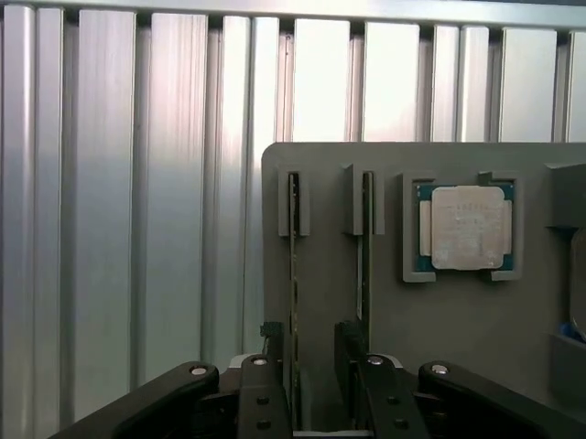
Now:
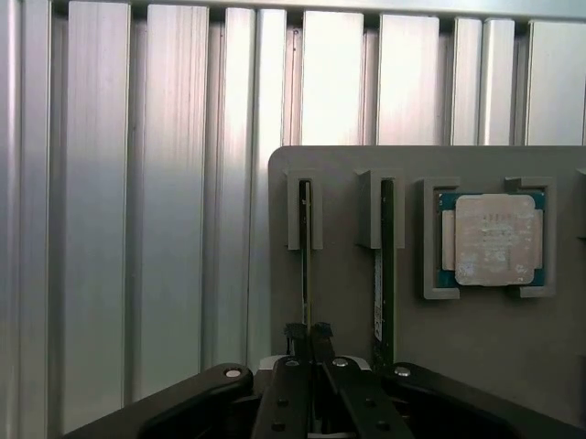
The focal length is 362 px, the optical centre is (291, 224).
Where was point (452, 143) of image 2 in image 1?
[432, 139]
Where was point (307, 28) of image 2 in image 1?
[298, 35]
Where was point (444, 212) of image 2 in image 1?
[421, 202]
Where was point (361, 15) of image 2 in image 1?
[347, 22]
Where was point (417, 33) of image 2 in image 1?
[399, 39]
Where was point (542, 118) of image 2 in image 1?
[514, 117]
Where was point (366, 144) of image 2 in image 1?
[352, 140]
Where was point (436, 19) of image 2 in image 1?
[416, 26]
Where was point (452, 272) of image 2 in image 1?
[429, 257]
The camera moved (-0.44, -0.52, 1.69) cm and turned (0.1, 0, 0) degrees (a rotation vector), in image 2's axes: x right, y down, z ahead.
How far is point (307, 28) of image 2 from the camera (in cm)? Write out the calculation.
Same point in image 1: (298, 35)
Lens distortion: small
Corrected for the turn = (298, 35) rotated by (-0.1, 0, 0) degrees = (298, 36)
Parallax in x = 298 - 307 = -9 px, too small to triangulate
Depth by eye ≈ 18.7 cm
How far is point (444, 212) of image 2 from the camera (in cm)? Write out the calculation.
Same point in image 1: (421, 202)
Lens distortion: small
Corrected for the turn = (421, 202) rotated by (-0.1, 0, 0) degrees = (421, 203)
Parallax in x = 421 - 444 = -23 px
Pixels from centre = 421 - 291 = 130 px
Depth = (focal length * move right - pixels from centre * move ahead) / parallax = (362 * (-0.44) - 130 * 1.69) / (-23) = (-159.28 - 219.7) / (-23) = -378.98 / (-23) = 16.5 cm
